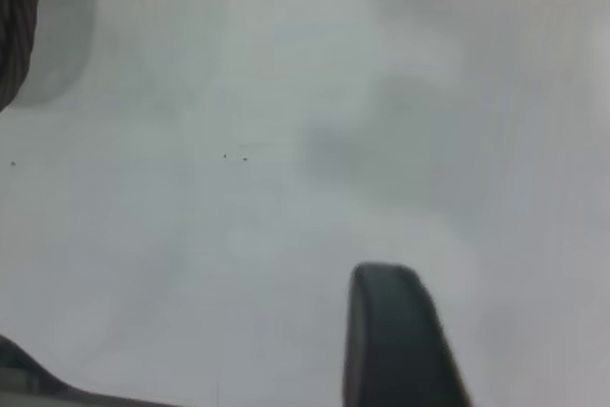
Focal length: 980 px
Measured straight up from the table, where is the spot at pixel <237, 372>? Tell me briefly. Measured up from the table, the spot at pixel <237, 372> is at 0mm.
